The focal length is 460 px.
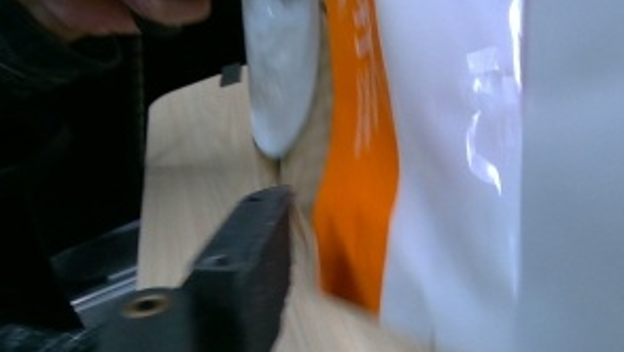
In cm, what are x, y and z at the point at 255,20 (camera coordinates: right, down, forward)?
(-1.9, -5.5, 16.5)

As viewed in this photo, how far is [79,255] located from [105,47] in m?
1.08

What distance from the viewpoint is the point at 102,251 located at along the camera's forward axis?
1288 mm

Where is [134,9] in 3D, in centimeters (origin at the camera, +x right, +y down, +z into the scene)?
(-8.6, -8.1, 23.7)

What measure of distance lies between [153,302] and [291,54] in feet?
0.34

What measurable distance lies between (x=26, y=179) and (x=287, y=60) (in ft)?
0.84

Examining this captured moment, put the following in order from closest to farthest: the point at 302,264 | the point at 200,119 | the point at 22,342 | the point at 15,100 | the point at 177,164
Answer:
the point at 302,264 → the point at 22,342 → the point at 15,100 → the point at 177,164 → the point at 200,119

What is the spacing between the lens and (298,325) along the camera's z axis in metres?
0.22

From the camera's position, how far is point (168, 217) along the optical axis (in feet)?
1.07

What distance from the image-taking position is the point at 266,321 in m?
0.09

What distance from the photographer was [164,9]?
0.23 metres

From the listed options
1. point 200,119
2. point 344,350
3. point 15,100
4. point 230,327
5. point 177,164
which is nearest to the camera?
point 230,327

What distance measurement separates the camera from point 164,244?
30.3 cm

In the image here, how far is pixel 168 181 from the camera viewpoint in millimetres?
362

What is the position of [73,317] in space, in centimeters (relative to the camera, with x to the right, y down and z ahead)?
(-22.3, 13.3, 45.8)

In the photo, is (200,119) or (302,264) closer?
(302,264)

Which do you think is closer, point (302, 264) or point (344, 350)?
point (344, 350)

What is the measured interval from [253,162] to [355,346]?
7.09 inches

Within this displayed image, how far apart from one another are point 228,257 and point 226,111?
1.167 ft

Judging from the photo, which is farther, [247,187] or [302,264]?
[247,187]

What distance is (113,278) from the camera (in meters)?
1.25

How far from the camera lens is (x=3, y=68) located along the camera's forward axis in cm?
28.2

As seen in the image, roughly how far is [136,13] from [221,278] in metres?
0.20
